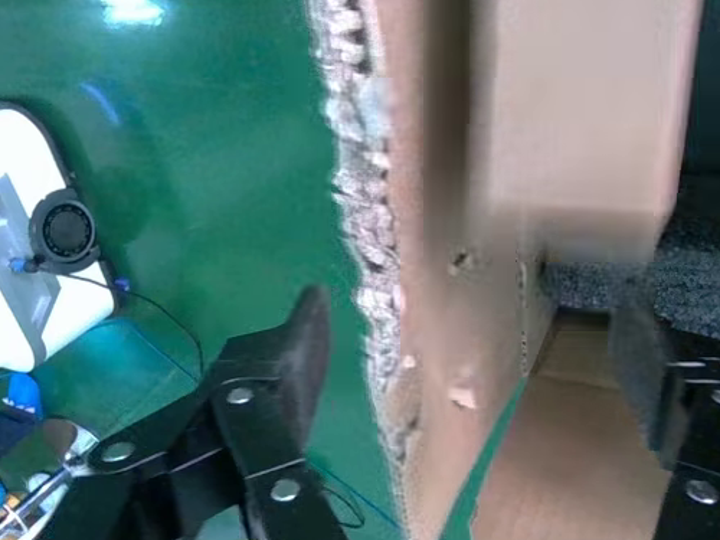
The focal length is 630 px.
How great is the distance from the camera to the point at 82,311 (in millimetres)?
1522

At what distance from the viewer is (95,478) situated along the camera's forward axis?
0.331 feet

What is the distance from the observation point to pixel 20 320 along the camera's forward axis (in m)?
1.448

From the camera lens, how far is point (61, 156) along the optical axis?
1339 mm

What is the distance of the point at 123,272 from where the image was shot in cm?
144.7

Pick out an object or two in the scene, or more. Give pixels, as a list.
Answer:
- small box (572,85)
- green floor (228,100)
- large box (401,300)

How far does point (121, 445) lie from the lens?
0.358ft
